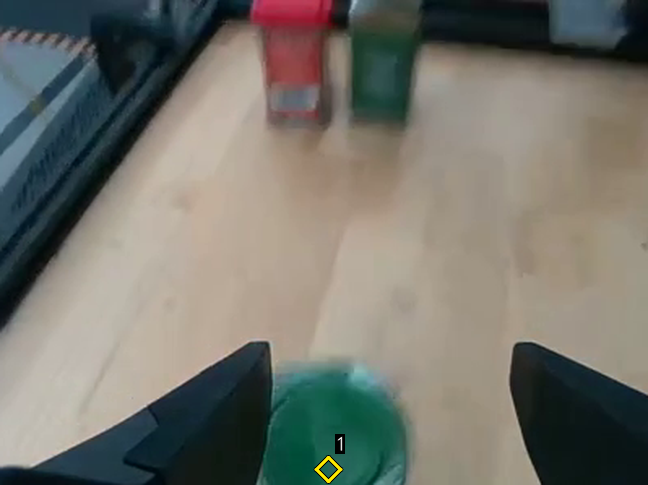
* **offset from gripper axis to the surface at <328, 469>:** Left 1.4 centimetres, then down 2.6 centimetres
